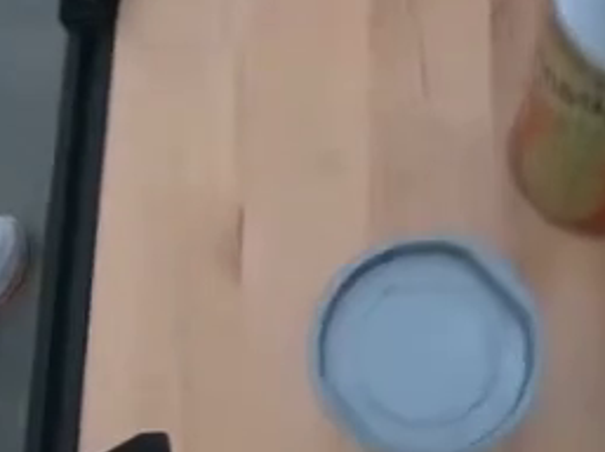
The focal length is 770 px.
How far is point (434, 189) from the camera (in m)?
0.275
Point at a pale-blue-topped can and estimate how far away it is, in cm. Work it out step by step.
Location: (424, 349)
Endpoints: (314, 351), (537, 351)
Size in the image = 537 - 314 = 223 px
Actual size ≈ 6.1 cm
Distance from the camera = focal length * actual size / size in the image = 770 * 6.1 / 223 = 21.1 cm
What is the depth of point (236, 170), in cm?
28.3
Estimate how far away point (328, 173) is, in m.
0.280
